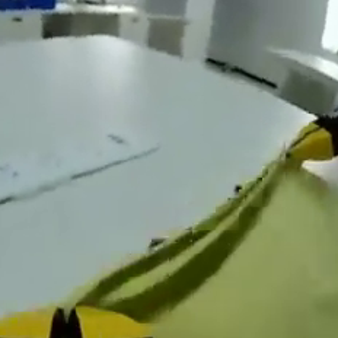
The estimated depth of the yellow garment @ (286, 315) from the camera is 16.4 cm.
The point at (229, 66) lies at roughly 473.5 cm from the camera.
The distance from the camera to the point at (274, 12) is 401.7 cm.
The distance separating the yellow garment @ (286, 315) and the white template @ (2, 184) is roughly 22.1 cm.
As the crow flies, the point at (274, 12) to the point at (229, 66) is 118.3 cm.
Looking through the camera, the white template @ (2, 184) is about 21.1 cm away.
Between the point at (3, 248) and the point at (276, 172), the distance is 25.6 cm.
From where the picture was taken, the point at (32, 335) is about 7.9 cm away.
